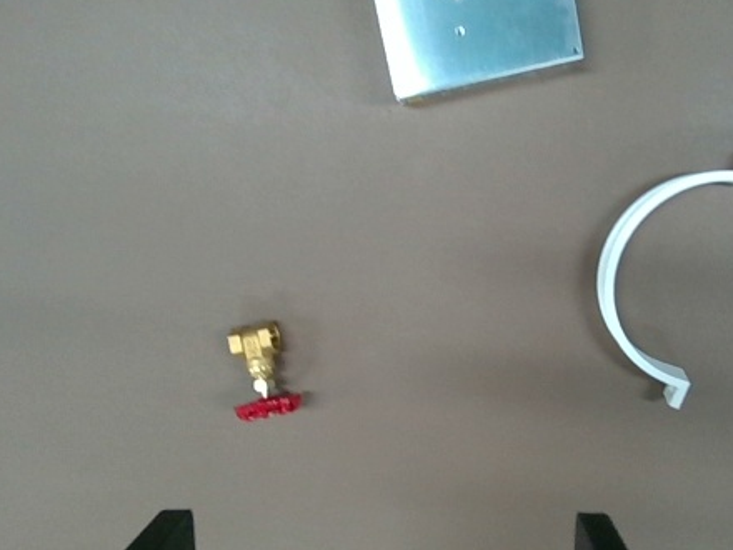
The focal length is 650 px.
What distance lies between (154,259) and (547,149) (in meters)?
0.32

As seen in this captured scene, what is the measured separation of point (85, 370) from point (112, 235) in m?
0.12

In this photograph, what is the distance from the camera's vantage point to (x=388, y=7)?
43.9cm

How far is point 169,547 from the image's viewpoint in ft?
0.45

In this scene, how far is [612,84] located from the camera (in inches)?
18.25

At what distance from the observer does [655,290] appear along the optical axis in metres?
0.48

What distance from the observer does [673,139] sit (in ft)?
1.52

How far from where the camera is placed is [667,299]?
0.48 metres

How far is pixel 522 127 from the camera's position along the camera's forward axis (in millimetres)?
478

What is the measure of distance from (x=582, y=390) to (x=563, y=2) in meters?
0.29

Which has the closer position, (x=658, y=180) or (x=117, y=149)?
(x=658, y=180)

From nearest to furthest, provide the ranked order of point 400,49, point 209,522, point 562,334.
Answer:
1. point 400,49
2. point 562,334
3. point 209,522

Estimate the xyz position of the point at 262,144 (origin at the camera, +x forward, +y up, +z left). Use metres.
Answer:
(0.507, 0.100, 0.078)

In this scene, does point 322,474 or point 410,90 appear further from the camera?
point 322,474

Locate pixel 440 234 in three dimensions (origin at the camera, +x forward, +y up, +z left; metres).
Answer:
(0.500, 0.031, -0.058)

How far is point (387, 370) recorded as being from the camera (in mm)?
525

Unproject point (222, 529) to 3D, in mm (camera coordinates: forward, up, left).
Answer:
(569, -223, 126)

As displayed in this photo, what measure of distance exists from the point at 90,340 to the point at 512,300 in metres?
0.35

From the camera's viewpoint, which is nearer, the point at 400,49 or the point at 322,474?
the point at 400,49

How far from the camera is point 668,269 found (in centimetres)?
47.9

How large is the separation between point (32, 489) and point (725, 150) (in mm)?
639

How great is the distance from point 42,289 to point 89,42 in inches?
7.84

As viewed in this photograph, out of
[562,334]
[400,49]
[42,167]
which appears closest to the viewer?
[400,49]
